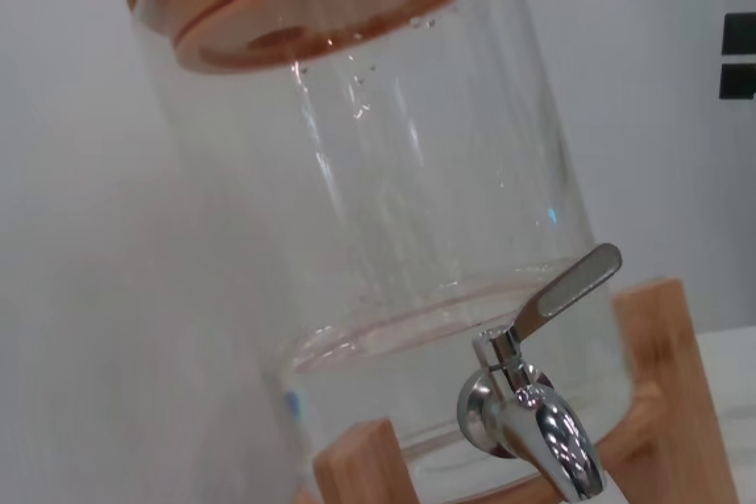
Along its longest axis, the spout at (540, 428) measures 1.4 inches.
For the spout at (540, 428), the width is 0.7 inches.
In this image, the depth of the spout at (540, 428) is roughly 9.4 inches.
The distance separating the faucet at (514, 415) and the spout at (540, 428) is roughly 0.4 inches.
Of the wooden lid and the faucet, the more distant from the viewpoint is the wooden lid.
